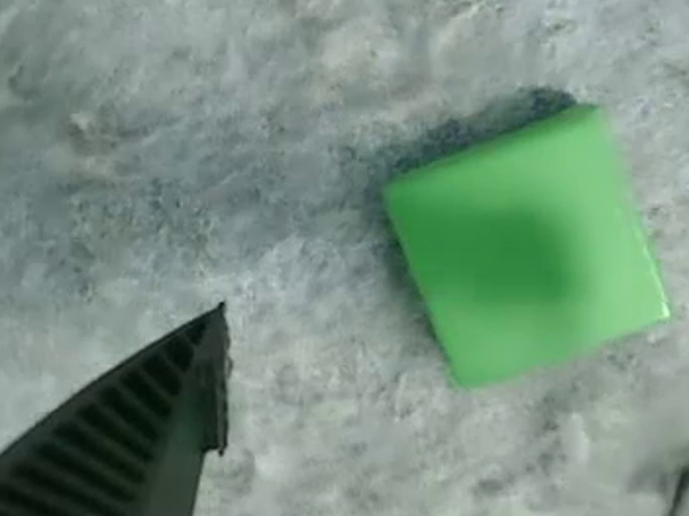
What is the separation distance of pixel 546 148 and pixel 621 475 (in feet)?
0.20

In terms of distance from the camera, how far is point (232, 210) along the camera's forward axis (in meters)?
0.15

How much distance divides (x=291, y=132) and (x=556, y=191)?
43mm

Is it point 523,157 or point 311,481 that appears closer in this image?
point 523,157

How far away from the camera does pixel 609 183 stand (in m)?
0.14

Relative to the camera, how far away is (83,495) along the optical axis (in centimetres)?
9.3

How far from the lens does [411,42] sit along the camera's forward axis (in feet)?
0.48

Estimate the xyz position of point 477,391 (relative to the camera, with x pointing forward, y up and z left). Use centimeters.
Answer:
(16.0, -2.3, -2.3)

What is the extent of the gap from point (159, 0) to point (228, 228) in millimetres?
40

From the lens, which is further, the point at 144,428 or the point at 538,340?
the point at 538,340

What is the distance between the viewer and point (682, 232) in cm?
15.4

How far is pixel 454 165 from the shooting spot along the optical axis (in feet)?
0.47

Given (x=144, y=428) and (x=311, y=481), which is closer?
(x=144, y=428)

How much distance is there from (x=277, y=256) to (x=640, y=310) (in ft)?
0.19

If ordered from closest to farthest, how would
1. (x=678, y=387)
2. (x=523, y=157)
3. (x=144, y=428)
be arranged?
(x=144, y=428), (x=523, y=157), (x=678, y=387)

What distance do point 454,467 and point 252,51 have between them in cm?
8.2

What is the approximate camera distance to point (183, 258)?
15.3 cm

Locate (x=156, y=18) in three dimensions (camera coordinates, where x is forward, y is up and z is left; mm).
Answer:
(143, 40, 31)

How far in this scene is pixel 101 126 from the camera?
147 mm

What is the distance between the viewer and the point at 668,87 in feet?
0.48

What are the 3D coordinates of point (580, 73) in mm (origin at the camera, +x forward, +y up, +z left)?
(147, 30, -38)

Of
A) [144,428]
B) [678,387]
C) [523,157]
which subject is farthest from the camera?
[678,387]

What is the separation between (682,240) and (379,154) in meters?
0.05
